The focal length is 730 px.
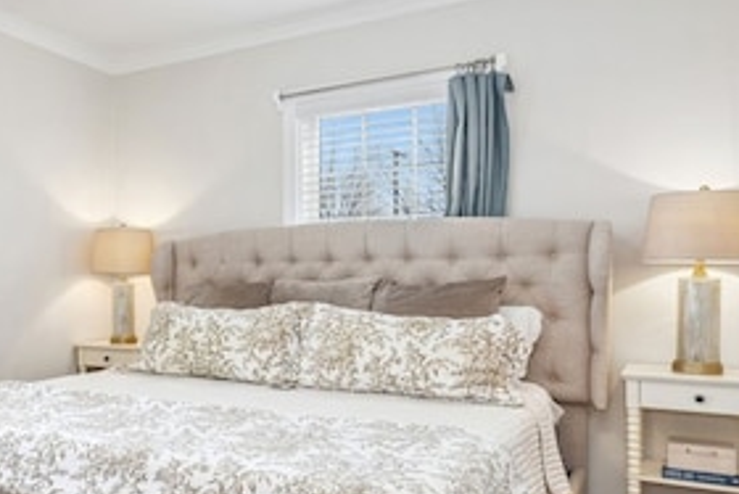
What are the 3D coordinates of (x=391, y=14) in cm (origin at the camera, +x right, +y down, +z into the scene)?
(6, -113, 387)

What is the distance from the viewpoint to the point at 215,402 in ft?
7.97

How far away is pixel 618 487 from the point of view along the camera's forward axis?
3.35 meters

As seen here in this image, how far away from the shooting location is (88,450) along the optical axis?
5.50 feet

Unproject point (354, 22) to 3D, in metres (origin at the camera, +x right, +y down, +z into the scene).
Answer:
(-0.12, -1.13, 3.95)

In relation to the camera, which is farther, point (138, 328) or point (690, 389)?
point (138, 328)

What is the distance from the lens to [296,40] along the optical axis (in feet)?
13.4

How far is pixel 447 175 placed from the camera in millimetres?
3675

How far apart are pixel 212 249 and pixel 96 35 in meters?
1.40

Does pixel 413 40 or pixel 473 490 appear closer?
pixel 473 490

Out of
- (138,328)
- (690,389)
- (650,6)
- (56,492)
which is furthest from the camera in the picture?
(138,328)

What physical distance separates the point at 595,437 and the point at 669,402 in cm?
50

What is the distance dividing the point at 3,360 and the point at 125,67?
1996mm

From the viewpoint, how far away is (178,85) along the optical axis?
4.32 m

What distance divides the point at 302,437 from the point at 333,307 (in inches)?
47.4

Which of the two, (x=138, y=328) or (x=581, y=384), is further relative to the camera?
(x=138, y=328)

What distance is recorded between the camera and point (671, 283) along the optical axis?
3402 mm

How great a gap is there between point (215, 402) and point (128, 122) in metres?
2.59

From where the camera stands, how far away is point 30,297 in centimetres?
370

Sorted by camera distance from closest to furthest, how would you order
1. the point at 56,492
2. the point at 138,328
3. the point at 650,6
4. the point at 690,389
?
1. the point at 56,492
2. the point at 690,389
3. the point at 650,6
4. the point at 138,328

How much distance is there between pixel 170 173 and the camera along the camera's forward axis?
430 centimetres

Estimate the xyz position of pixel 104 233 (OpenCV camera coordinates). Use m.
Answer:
(-1.55, -0.09, 4.05)

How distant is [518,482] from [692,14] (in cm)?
223
